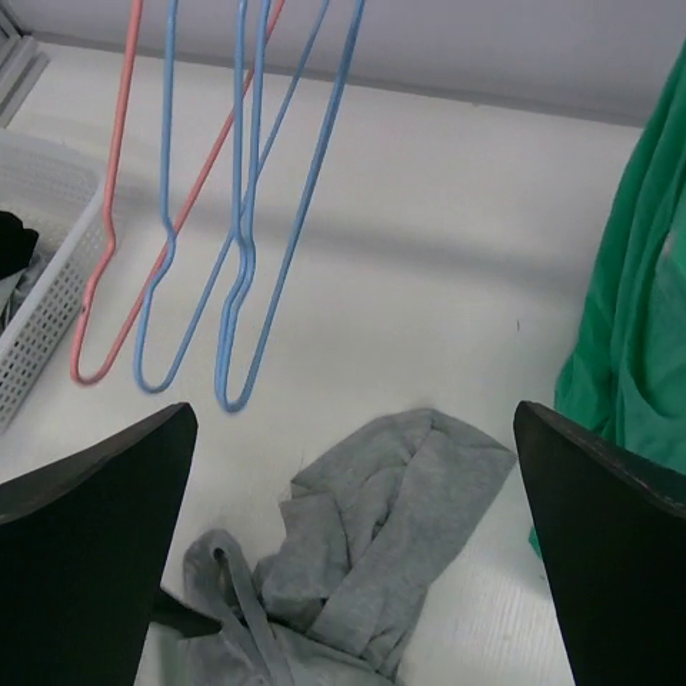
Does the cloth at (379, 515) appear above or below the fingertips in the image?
Below.
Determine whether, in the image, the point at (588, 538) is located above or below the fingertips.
Below.
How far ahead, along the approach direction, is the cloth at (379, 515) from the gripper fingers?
12.2 cm.
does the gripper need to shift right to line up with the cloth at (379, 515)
Yes.
